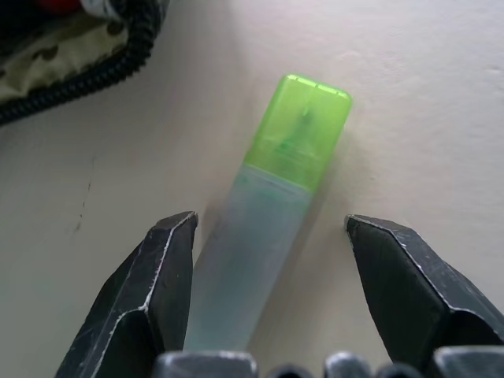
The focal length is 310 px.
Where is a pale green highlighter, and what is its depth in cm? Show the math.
Position in the image: (244, 255)
Edge pixels: (226, 203), (296, 234)
Size in pixels = sqrt((296 - 226)^2 + (234 - 203)^2) = 77 px
Physical size ≈ 2.5 cm
Depth = focal length * physical size / size in pixels = 310 * 2.5 / 77 = 10.1 cm
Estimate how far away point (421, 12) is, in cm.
10.9
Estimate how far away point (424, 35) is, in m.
0.108
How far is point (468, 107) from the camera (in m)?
0.103
